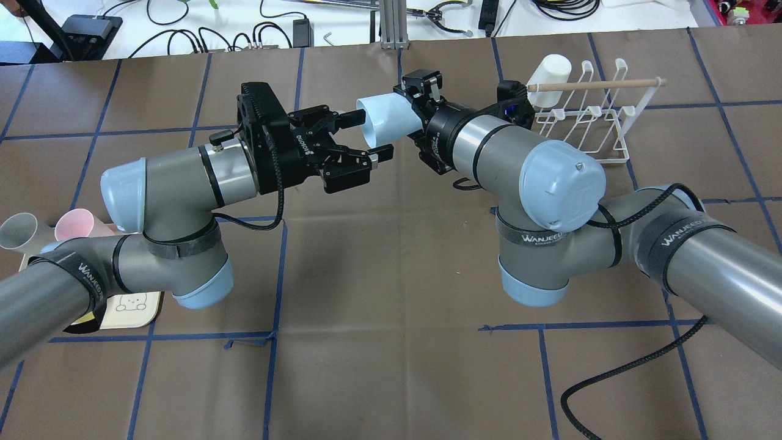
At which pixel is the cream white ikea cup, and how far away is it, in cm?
(554, 68), 81.6 cm
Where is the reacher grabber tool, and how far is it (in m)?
(434, 12), 1.215 m
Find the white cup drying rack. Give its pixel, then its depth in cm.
(617, 129), 92.6 cm
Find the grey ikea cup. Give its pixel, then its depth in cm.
(21, 233), 85.9 cm
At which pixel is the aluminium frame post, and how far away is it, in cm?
(394, 36), 103.6 cm
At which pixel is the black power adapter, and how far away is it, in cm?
(488, 12), 118.7 cm
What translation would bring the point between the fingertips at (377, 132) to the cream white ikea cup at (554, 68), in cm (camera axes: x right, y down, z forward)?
33.0, -16.9, 23.3
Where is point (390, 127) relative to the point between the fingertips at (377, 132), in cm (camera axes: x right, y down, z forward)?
1.7, -0.8, 0.7
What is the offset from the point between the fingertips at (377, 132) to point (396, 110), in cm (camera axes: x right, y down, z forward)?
2.6, -3.1, 0.5
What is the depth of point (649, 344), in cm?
75.3
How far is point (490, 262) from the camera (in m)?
0.832
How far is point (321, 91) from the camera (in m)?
1.031
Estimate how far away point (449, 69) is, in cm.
103.6
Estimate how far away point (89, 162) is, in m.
0.985
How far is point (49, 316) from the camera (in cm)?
42.1
